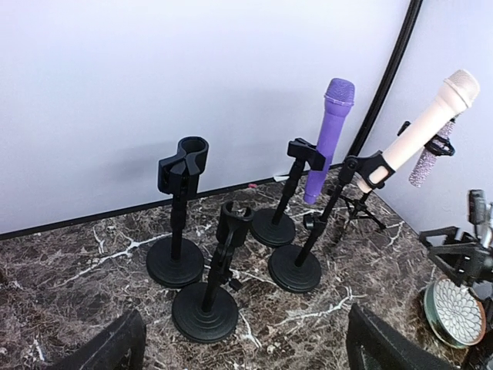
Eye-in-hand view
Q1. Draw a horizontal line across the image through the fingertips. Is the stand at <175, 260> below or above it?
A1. In the image, the stand at <175, 260> is above the fingertips.

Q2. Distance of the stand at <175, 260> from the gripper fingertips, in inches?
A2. Estimated at 15.4 inches.

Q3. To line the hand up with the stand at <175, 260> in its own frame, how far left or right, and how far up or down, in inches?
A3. It's 4.8 inches left and 8.7 inches down in the gripper's frame.

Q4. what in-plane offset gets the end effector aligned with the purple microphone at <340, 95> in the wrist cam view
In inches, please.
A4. Translate 5.7 inches right and 2.5 inches up.

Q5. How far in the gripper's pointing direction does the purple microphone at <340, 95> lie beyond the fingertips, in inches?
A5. That'd be 12.6 inches.

